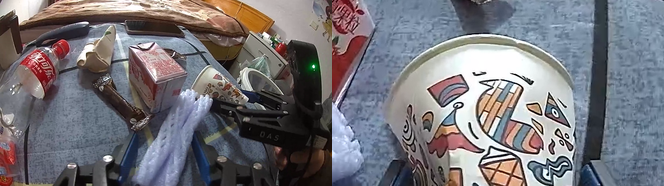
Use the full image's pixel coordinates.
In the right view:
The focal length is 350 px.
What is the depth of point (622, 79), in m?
0.140
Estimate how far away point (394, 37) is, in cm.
18.0
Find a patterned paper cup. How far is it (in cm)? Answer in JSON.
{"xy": [496, 148], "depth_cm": 9.5}
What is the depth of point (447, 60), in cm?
11.6
